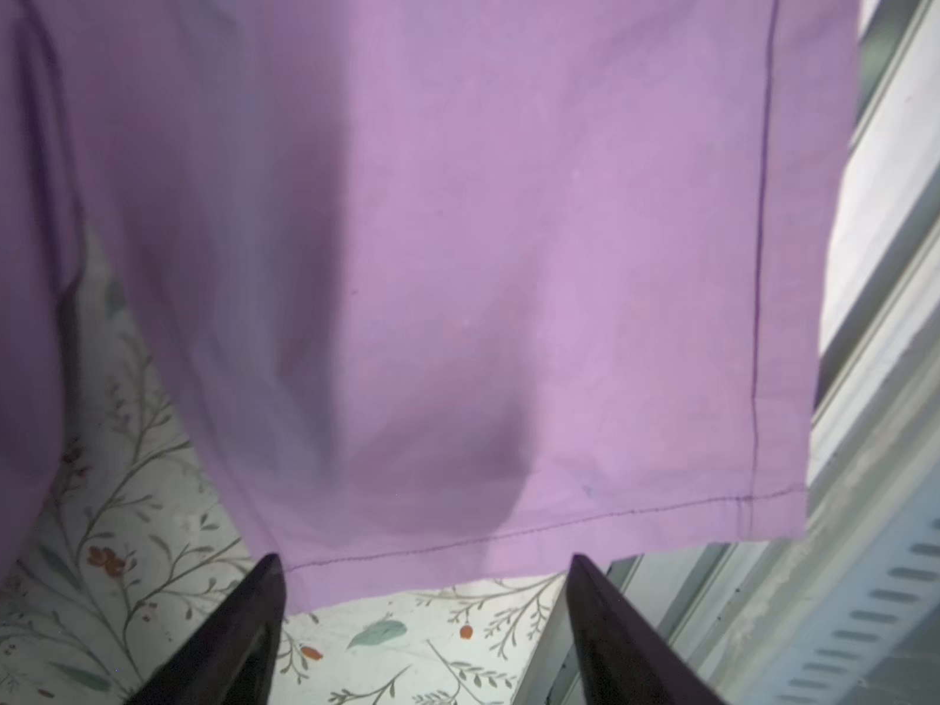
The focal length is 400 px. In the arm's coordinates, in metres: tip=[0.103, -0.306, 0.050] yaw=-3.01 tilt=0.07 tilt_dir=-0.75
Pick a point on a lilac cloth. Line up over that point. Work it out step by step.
Lilac cloth: pixel (461, 228)
Where the gripper would land: (428, 475)
Offset right in the image ≈ 0.008 m
Offset up in the image ≈ 0.072 m
Image right, in the arm's axes = (cos(yaw), sin(yaw)) = (cos(-3.01), sin(-3.01)) = (-0.991, -0.131)
Image up, in the arm's axes = (-sin(yaw), cos(yaw)) = (0.131, -0.991)
Move = offset right × image right + offset up × image up = 0.008 × (-0.991, -0.131) + 0.072 × (0.131, -0.991) = (0.002, -0.072) m
Goal = tip + move = (0.103, -0.306) + (0.002, -0.072) = (0.105, -0.378) m
Length of the move = √(0.002² + (-0.072)²) = 0.072 m
Already lined up (within 0.02 m)? 0.072 ≥ 0.02, so no
